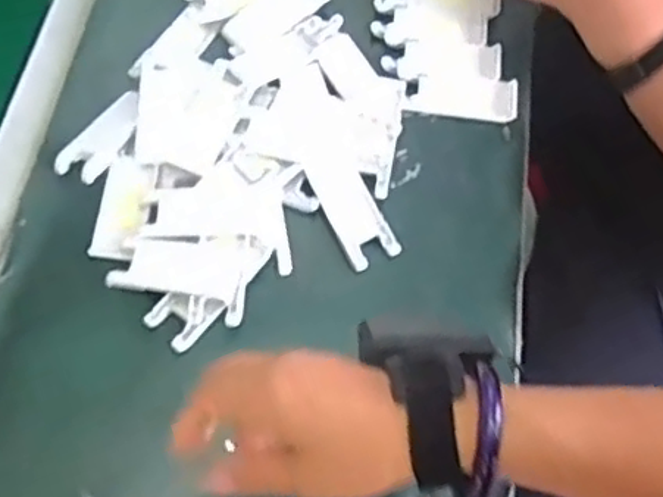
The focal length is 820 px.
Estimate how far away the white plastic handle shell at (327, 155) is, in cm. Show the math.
Opposite edges: (301, 67), (389, 256)
Physical size ≈ 17.3 cm
Apparent size = √((389 − 301)² + (256 − 67)²) = 208 px
Depth = focal length × physical size ÷ apparent size = 820 × 17.3 ÷ 208 = 68.2 cm
